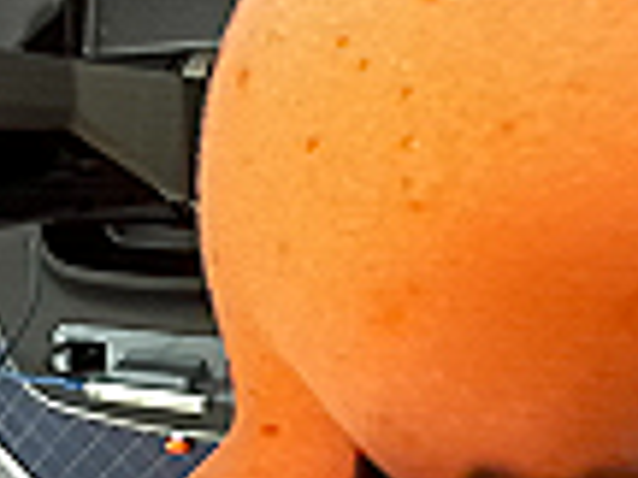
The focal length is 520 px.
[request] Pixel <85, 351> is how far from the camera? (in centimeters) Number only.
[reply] 45.7
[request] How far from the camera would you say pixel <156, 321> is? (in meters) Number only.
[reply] 0.439
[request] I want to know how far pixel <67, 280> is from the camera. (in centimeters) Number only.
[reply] 45.1
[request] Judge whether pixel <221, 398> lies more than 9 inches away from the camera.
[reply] Yes.
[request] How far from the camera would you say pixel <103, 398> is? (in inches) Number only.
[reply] 17.3
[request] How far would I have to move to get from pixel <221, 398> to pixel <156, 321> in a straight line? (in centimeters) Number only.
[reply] 8.6
